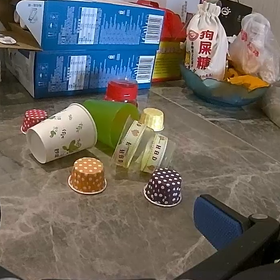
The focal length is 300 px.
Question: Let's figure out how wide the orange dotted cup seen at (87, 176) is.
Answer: 45 millimeters

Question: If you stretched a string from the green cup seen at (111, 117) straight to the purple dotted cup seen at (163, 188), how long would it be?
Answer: 137 millimeters

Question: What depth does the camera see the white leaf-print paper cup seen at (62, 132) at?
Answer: 406 millimeters

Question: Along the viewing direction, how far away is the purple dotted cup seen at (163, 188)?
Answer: 358 millimeters

